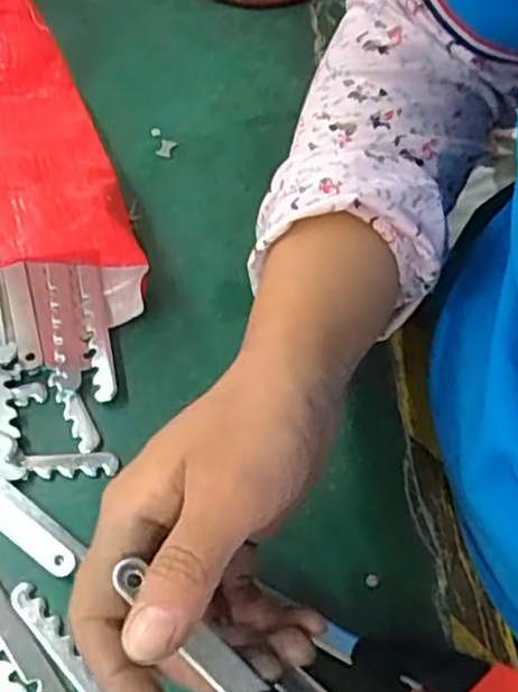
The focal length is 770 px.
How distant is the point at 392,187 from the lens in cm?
32.0

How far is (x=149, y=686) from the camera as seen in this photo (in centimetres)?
24.6

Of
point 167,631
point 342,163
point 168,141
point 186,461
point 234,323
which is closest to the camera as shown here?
point 167,631

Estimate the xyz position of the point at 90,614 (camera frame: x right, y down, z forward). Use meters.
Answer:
(-0.058, 0.091, 0.255)

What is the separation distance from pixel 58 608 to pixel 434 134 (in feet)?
0.888

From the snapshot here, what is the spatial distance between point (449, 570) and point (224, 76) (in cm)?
33.9

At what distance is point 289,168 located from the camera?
0.349m

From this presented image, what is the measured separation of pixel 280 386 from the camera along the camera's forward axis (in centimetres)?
27.5

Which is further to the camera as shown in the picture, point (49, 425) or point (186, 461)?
point (49, 425)

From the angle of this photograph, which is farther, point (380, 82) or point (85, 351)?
point (85, 351)

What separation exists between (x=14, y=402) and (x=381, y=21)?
0.255 m

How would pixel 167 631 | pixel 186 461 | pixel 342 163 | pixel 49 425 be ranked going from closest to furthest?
1. pixel 167 631
2. pixel 186 461
3. pixel 342 163
4. pixel 49 425

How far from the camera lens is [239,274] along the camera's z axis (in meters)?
0.435

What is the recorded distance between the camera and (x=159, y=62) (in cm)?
51.3

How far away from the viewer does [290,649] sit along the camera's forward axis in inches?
10.39

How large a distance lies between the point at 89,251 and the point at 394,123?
156 millimetres

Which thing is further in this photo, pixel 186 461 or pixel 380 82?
pixel 380 82

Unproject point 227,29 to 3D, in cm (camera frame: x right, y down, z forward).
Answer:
(-2.2, -21.3, 52.4)

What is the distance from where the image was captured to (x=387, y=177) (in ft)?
1.086

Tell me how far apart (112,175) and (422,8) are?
0.187 meters

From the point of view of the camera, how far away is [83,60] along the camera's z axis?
0.507 m

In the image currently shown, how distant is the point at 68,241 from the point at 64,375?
6.9cm

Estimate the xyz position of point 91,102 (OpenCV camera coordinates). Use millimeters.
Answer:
(-106, -153, 486)
